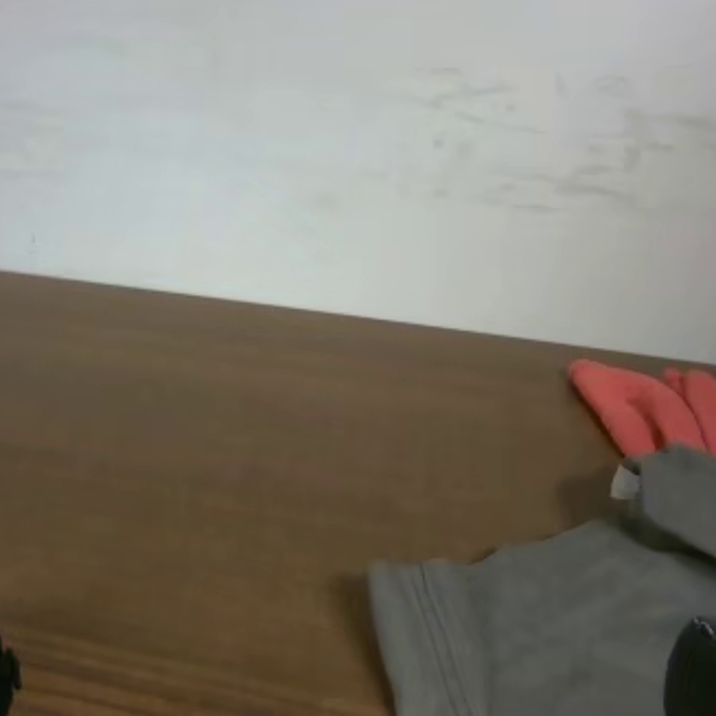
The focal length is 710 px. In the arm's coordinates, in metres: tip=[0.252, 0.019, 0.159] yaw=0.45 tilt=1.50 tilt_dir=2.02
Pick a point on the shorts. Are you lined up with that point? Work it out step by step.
Shorts: at (631, 633)
Where the gripper would land if it went straight down: below the image
Gap right in the image ≈ 0.152 m
Gap up in the image ≈ 0.173 m
Image right, in the arm's axes = (cos(yaw), sin(yaw)) = (cos(0.45), sin(0.45)) = (0.900, 0.435)
Image up, in the arm's axes = (-sin(yaw), cos(yaw)) = (-0.435, 0.900)
Move = gap right · image right + gap up · image up = 0.152 · (0.900, 0.435) + 0.173 · (-0.435, 0.900) = (0.062, 0.222) m
Target = tip + move = (0.252, 0.019) + (0.062, 0.222) = (0.314, 0.241) m
Length of the move = √(0.062² + 0.222²) = 0.230 m
Lined up (within 0.02 m)? 0.230 ≥ 0.02, so no
